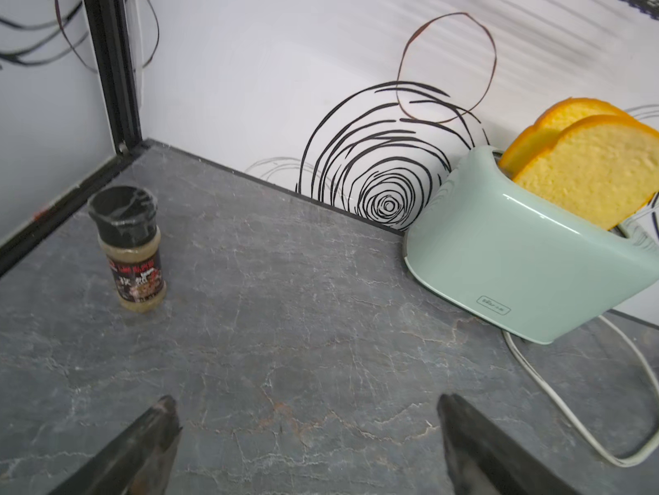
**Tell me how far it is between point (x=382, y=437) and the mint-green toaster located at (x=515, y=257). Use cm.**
21.3 cm

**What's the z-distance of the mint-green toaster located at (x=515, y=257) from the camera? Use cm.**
30.0 cm

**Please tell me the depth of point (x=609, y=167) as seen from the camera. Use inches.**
10.2 in

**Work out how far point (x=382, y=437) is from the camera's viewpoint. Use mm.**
249 mm

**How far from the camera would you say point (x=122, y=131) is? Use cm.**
36.8 cm

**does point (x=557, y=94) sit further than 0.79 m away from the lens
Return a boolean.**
false

